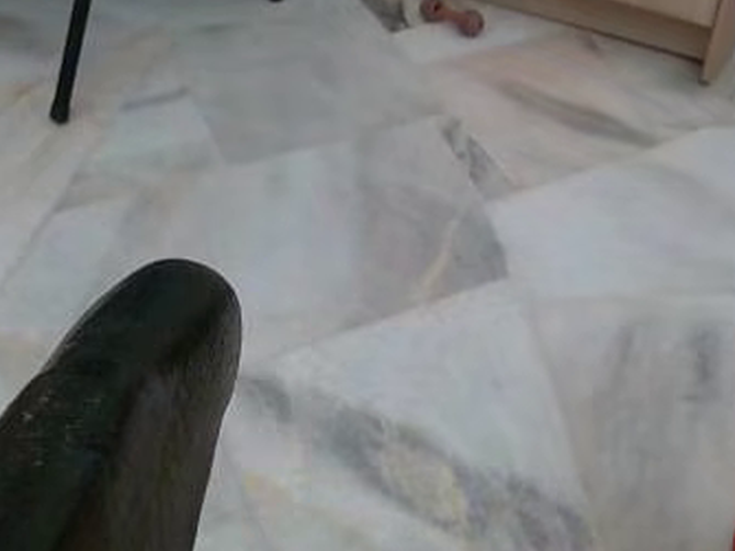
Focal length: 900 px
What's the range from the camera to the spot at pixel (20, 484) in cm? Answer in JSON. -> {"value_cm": 6.3}
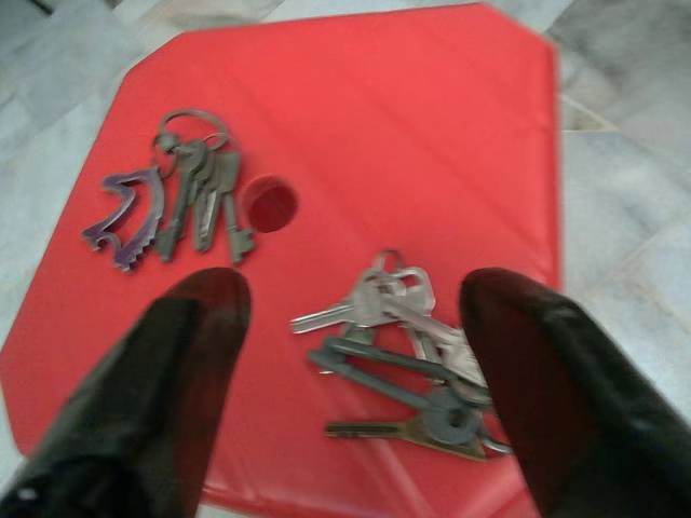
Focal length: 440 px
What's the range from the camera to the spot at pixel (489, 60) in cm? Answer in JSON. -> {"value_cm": 21.9}
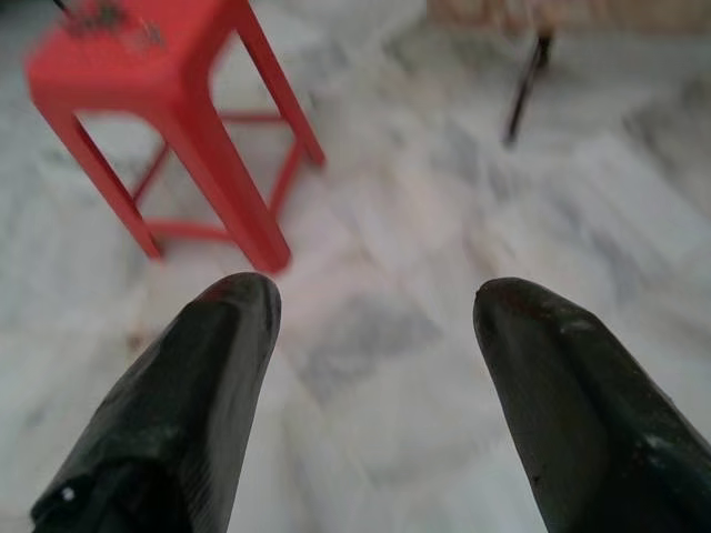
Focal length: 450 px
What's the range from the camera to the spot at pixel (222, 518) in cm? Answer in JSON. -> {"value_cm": 6.9}
